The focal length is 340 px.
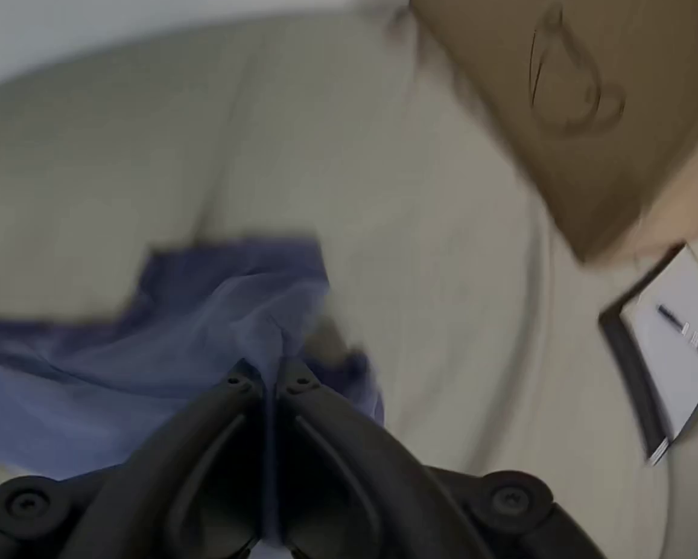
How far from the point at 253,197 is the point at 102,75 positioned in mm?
348

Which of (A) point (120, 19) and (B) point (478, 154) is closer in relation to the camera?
(B) point (478, 154)

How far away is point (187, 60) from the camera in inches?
14.19

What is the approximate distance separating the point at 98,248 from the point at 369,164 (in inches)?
9.98

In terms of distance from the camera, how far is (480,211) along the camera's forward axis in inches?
11.60

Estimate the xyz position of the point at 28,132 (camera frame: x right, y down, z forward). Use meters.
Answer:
(-0.414, -0.181, 0.280)

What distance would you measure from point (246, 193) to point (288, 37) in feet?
0.97

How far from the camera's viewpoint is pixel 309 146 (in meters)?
0.30

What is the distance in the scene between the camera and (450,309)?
0.25 meters

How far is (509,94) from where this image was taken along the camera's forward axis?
1.181 feet

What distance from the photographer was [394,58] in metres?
0.40

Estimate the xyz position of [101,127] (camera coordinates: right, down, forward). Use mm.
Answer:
(-281, -170, 293)

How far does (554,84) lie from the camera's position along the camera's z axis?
284mm

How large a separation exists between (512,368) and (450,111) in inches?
10.89

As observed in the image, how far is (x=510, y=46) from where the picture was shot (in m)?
0.33

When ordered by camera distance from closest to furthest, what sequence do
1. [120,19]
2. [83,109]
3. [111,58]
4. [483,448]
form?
[483,448]
[83,109]
[111,58]
[120,19]

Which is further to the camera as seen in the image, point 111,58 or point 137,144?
point 111,58
